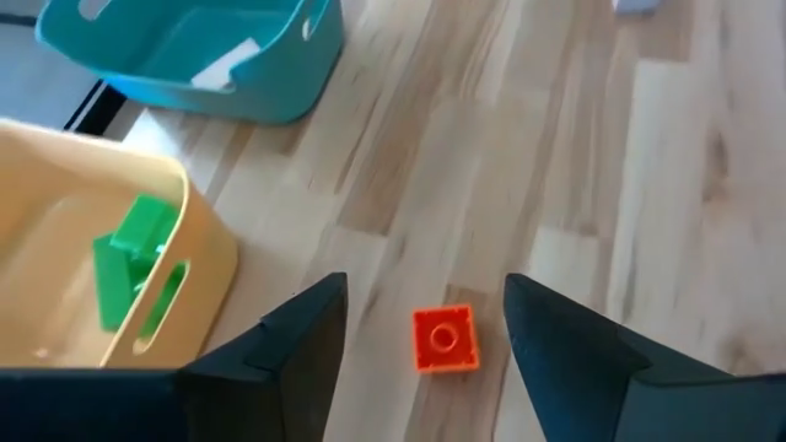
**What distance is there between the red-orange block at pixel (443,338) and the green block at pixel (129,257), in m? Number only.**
0.198

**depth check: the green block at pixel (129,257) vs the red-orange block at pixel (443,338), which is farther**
green block

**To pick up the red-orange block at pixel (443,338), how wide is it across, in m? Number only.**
0.032

